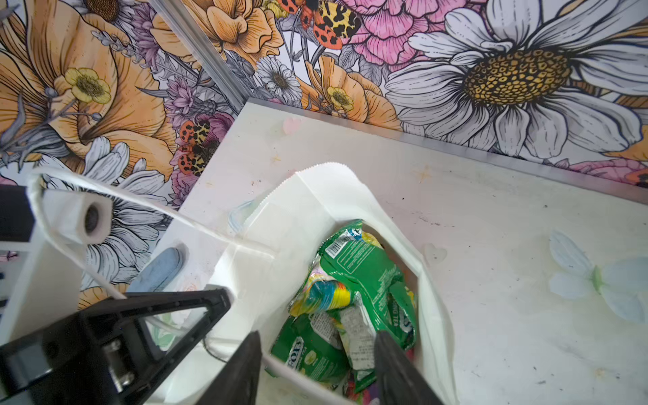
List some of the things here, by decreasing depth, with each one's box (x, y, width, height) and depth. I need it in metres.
1. green snack bag: [271, 313, 79, 77], 0.277 m
2. green snack bag: [316, 220, 101, 172], 0.226 m
3. white tote bag: [208, 163, 250, 242], 0.208 m

